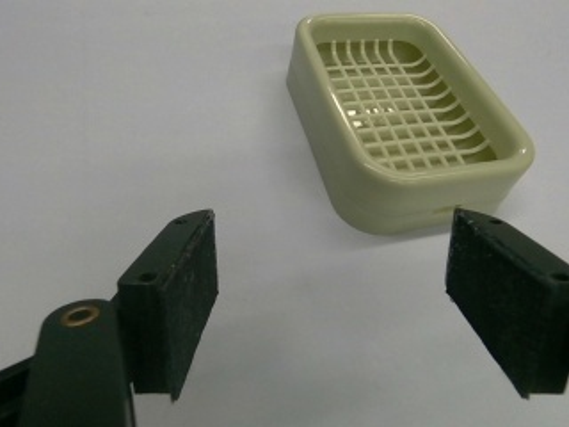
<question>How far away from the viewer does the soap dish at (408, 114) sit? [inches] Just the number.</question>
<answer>7.5</answer>
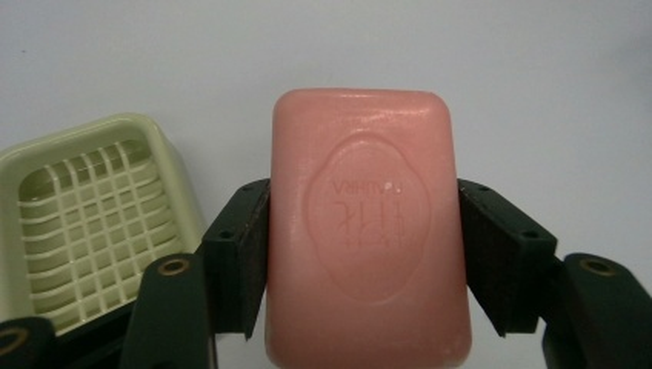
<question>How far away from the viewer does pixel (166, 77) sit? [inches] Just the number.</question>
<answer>9.1</answer>
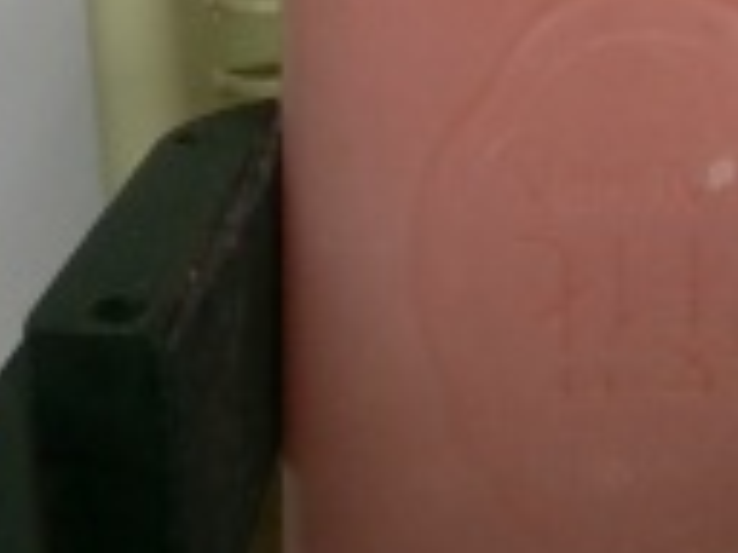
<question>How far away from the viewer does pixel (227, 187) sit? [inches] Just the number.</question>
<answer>3.3</answer>
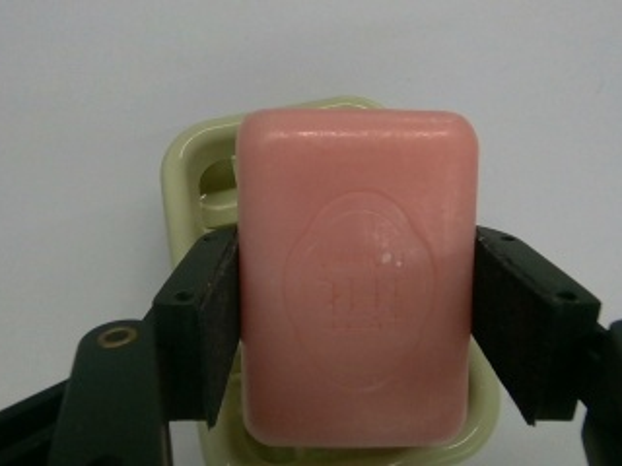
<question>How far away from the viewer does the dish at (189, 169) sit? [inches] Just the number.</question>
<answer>5.6</answer>
